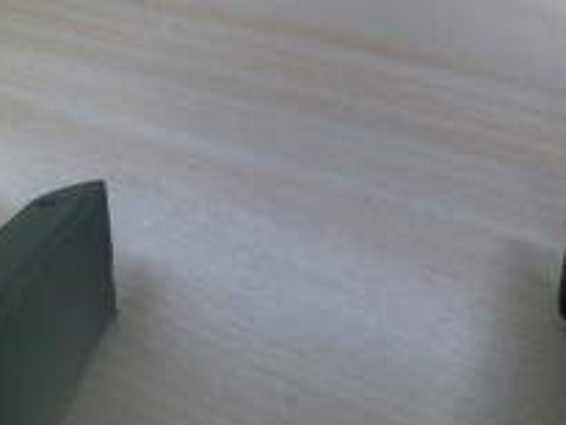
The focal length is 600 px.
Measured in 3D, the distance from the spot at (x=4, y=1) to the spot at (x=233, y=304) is 10 cm.
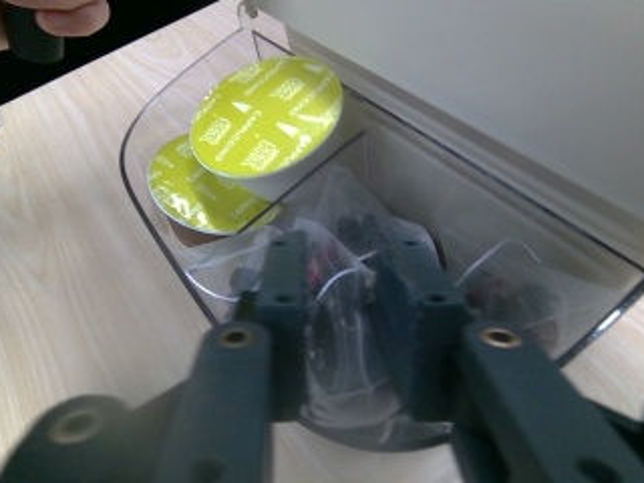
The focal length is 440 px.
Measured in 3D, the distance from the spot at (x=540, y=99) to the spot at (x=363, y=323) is 6 cm.
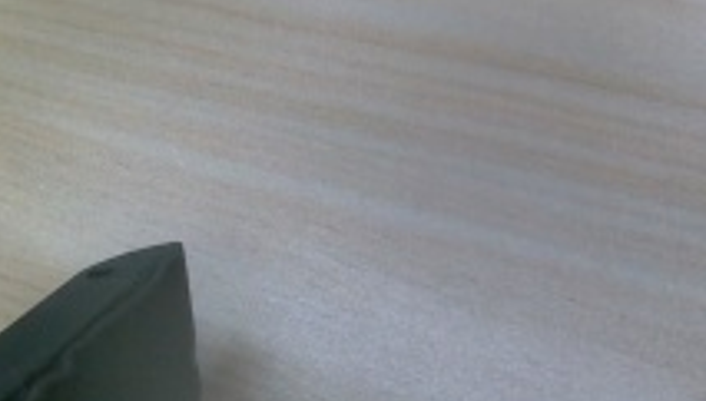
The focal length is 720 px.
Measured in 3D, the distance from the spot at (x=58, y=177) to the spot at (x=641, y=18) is 11 cm.
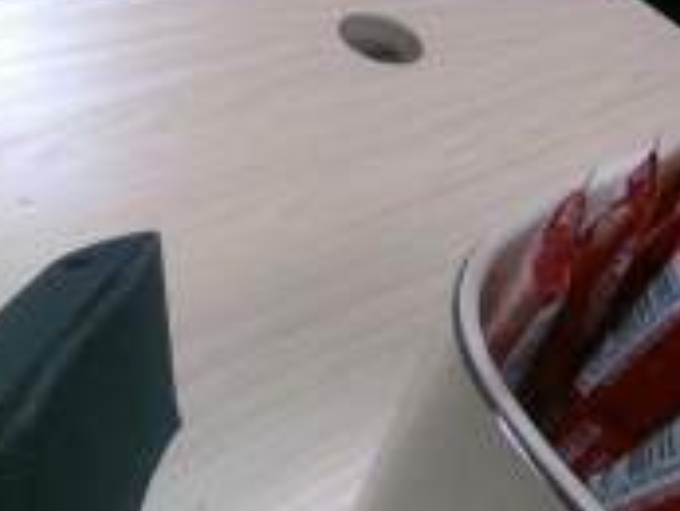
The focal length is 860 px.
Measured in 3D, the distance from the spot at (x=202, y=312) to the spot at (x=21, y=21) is 18 cm.
